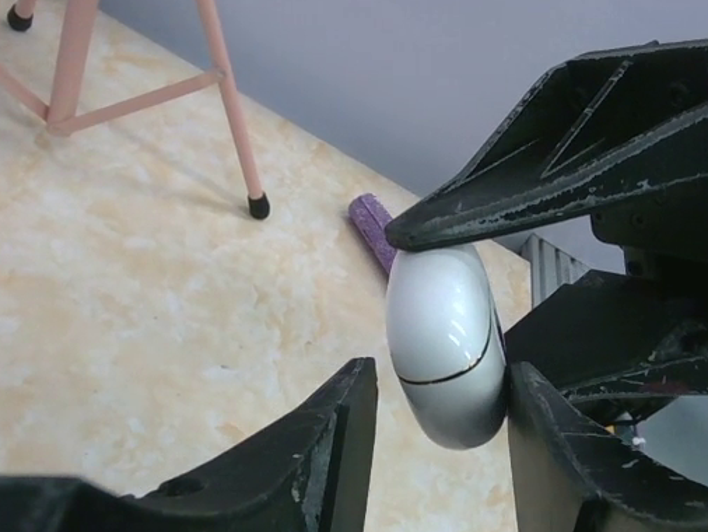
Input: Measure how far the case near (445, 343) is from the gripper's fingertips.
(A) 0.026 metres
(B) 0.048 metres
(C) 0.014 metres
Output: A
